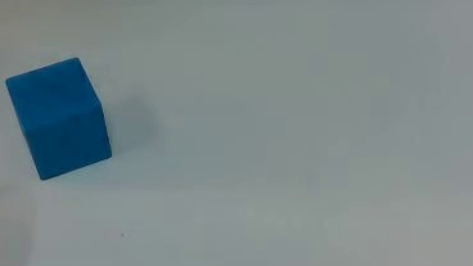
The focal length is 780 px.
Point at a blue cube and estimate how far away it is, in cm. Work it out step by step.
Pixel: (57, 104)
Edges: (44, 67), (78, 167)
Size in pixels = √((78 − 44)² + (167 − 67)²) = 106 px
True size ≈ 6.7 cm
Depth = focal length × true size ÷ size in pixels = 780 × 6.7 ÷ 106 = 49.3 cm
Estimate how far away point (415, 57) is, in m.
0.56
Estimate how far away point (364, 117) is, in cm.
52.8
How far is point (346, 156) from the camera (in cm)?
50.7
